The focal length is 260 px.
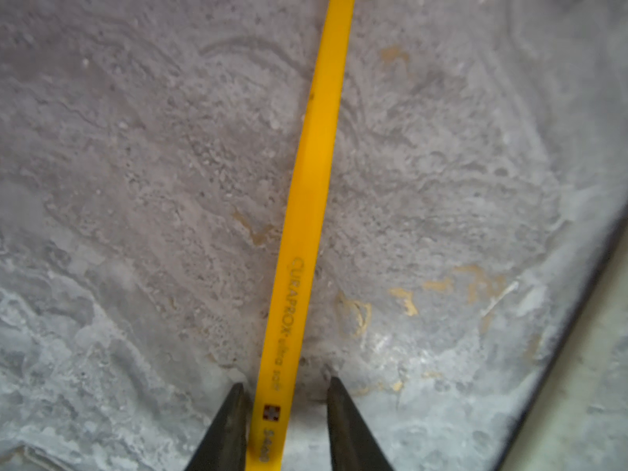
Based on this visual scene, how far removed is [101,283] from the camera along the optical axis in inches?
3.18

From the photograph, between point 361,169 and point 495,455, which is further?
point 495,455

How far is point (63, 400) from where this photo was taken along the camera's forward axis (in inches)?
3.40

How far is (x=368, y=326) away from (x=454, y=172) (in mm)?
53

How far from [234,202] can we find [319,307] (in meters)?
0.043

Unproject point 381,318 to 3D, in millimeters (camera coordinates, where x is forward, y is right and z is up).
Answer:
(92, 22, -26)

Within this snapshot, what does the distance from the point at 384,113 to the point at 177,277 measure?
0.080m

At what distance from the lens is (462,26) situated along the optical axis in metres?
0.079

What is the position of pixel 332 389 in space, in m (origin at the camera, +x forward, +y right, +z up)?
(0.088, 0.006, -0.048)

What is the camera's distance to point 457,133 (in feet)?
0.274

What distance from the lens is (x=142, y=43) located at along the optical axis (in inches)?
2.79

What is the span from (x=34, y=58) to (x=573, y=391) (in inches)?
7.85

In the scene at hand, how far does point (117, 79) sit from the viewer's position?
7.2 centimetres

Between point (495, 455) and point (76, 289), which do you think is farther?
point (495, 455)

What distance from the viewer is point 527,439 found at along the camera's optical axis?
4.06 inches

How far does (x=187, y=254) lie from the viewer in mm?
82

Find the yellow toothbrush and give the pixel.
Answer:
(308, 228)
